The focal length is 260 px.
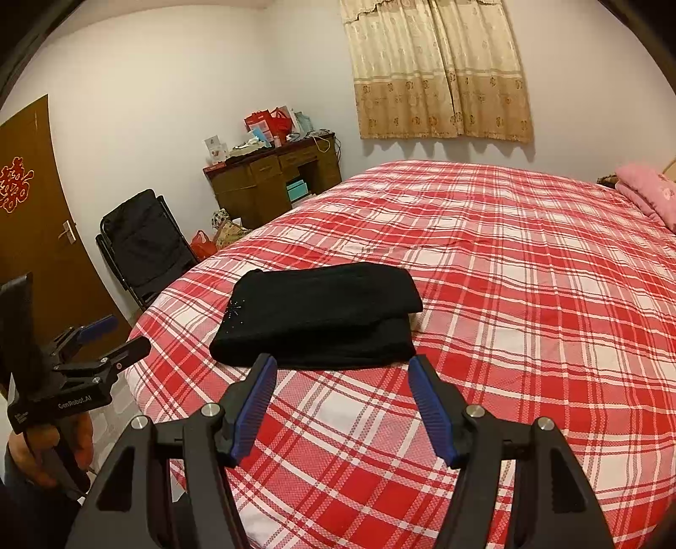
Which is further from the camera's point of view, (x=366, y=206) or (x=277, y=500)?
(x=366, y=206)

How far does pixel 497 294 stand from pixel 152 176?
218.0cm

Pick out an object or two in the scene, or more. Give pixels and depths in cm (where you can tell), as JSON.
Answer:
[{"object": "red checked bed", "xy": [528, 275], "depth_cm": 36.6}, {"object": "cluttered wooden desk", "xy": [271, 182], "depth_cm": 177.5}, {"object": "black folding chair", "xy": [146, 243], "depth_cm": 137.5}, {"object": "black pants", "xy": [317, 315], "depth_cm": 32.4}, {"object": "brown door", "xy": [30, 211]}]

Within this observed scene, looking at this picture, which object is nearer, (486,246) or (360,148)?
(486,246)

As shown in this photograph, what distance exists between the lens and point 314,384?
0.969 ft

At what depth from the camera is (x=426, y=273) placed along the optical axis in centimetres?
42.4

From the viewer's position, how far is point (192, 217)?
5.985 ft

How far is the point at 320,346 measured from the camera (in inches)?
12.62

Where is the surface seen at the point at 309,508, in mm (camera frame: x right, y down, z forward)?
(-30, 209, 182)

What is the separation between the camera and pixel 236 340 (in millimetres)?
316

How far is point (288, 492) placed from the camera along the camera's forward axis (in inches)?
7.82

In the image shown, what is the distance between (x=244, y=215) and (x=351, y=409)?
1.937 metres

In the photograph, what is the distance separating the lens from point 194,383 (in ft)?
0.997

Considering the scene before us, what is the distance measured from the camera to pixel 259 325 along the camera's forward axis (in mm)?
327

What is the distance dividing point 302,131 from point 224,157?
0.908 meters

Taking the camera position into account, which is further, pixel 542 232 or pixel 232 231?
pixel 232 231

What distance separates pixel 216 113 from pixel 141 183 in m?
0.905

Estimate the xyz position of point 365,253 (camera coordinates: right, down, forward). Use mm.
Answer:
(49, -75, 517)
